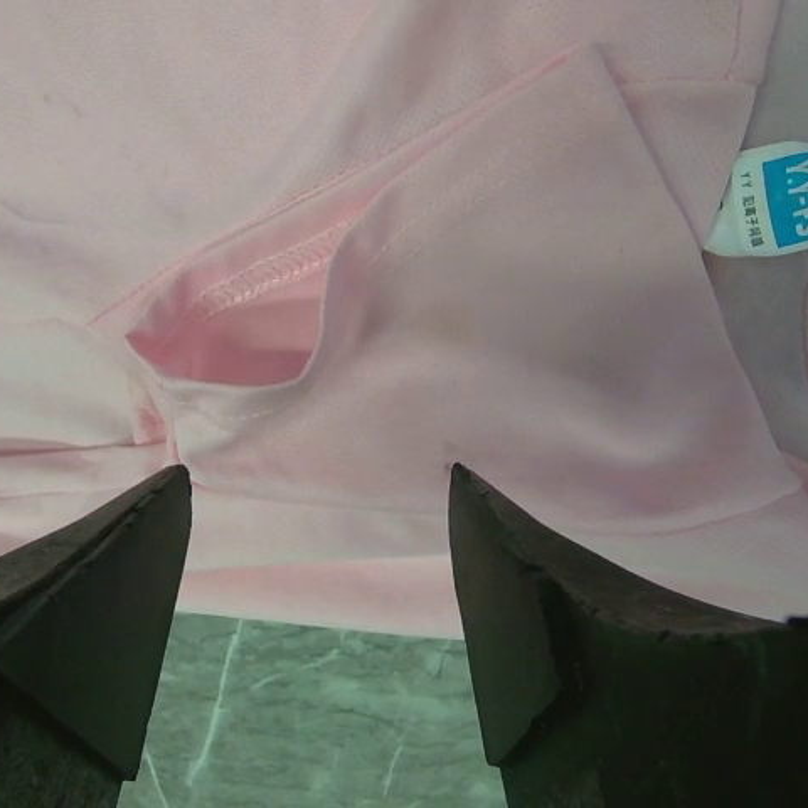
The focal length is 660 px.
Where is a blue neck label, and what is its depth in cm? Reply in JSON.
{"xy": [781, 199], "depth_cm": 15.8}
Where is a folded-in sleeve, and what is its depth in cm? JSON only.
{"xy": [495, 337], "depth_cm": 18.9}
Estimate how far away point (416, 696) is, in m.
0.25
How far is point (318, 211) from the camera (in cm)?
18.7
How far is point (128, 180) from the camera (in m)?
0.20
